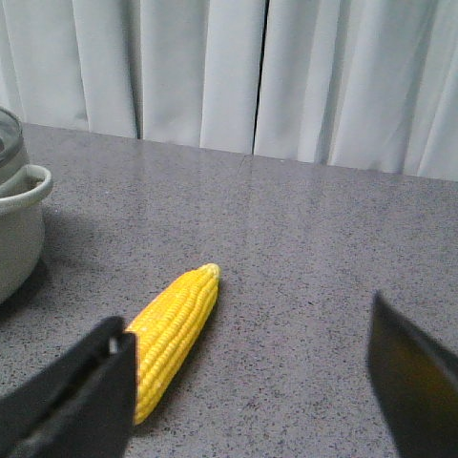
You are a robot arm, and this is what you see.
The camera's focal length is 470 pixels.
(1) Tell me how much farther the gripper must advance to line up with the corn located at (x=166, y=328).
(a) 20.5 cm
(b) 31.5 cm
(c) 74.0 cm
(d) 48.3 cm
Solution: (a)
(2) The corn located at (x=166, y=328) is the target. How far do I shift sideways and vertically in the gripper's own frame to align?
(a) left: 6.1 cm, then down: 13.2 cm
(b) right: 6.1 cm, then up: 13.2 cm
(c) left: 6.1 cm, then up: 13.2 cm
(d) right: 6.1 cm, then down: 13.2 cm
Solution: (a)
